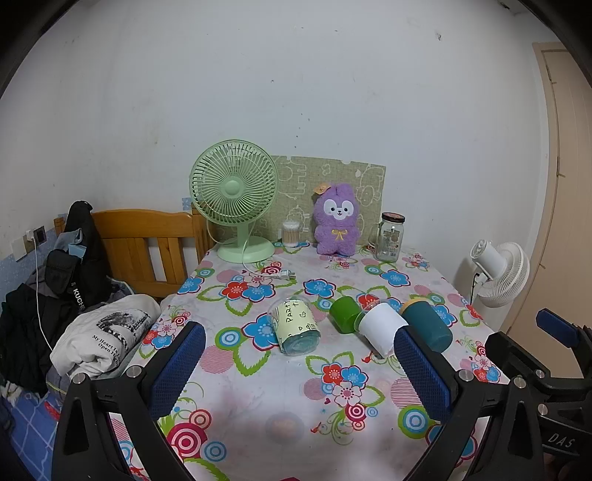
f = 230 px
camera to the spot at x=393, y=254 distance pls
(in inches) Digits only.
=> 25.4
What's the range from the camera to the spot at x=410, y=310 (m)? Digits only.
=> 0.366
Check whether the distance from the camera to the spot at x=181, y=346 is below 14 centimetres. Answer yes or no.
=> yes
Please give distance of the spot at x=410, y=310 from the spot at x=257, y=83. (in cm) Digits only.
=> 74.2
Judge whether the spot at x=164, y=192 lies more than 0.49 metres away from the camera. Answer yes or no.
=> yes
